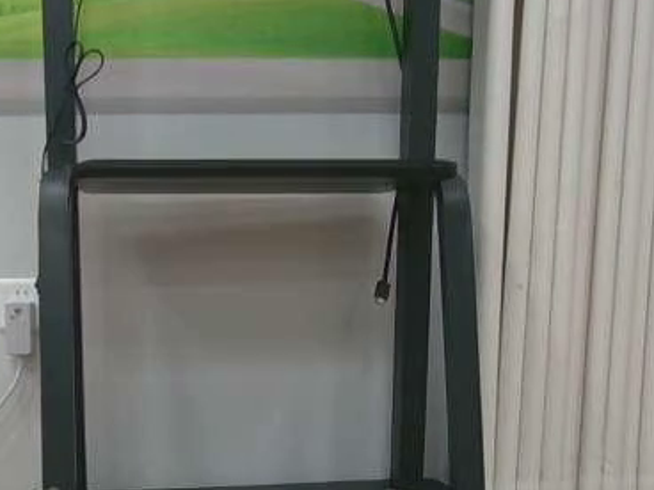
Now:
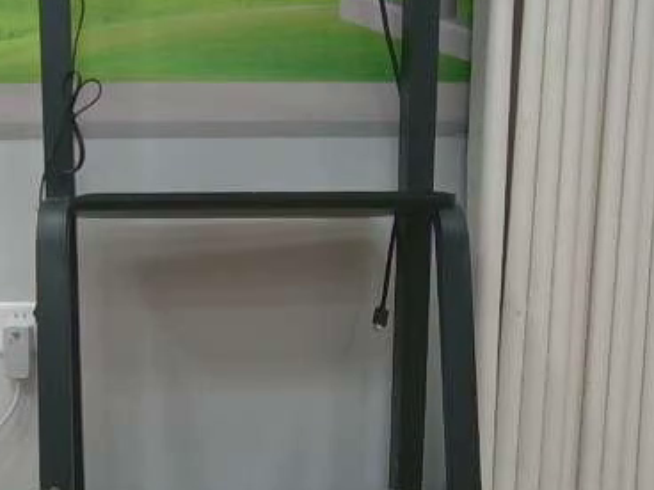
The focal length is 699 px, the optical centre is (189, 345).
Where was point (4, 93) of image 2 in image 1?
[6, 68]
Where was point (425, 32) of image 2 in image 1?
[427, 8]
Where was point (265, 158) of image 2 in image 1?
[267, 135]
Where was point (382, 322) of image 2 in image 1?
[384, 295]
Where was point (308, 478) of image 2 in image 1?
[309, 456]
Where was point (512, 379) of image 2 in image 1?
[514, 353]
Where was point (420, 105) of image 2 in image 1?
[421, 80]
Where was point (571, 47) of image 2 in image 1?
[573, 19]
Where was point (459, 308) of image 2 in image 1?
[461, 278]
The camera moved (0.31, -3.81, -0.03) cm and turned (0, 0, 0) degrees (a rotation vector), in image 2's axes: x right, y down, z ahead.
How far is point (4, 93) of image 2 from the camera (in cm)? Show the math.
Same point in image 1: (6, 68)
Lens distortion: small
Without the rotation = (6, 68) rotated by (0, 0, 0) degrees = (6, 68)
Shift in y = 68 − 93 = -25 px
Pixels from centre = 68 − 345 = -277 px
Depth = (focal length × move down − pixels from centre × move ahead) ÷ shift = (699 × (-3.81) − (-277) × (-0.03)) ÷ (-25) = (-2663.19 − 8.31) ÷ (-25) = -2671.5 ÷ (-25) = 106.9 cm
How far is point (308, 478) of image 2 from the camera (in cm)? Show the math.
Same point in image 1: (309, 456)
Lens distortion: small
Without the rotation = (309, 456) rotated by (0, 0, 0) degrees = (309, 456)
Shift in y = 456 − 478 = -22 px
Pixels from centre = 456 − 345 = 111 px
Depth = (focal length × move down − pixels from centre × move ahead) ÷ shift = (699 × (-3.81) − 111 × (-0.03)) ÷ (-22) = (-2663.19 − (-3.33)) ÷ (-22) = -2659.86 ÷ (-22) = 120.9 cm
